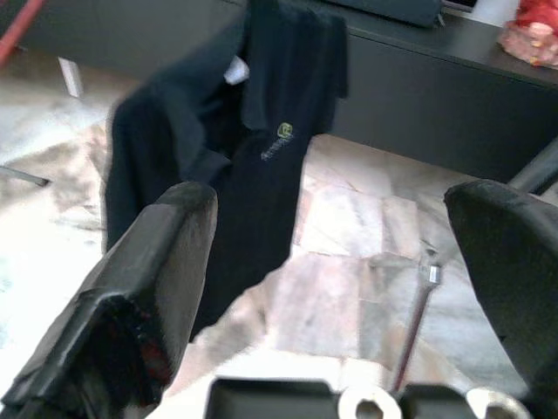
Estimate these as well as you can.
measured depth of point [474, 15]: 1.17 m
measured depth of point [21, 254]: 0.92 m
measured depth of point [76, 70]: 1.36 m
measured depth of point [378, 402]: 0.06 m
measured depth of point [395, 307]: 1.00 m
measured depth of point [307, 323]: 0.93 m
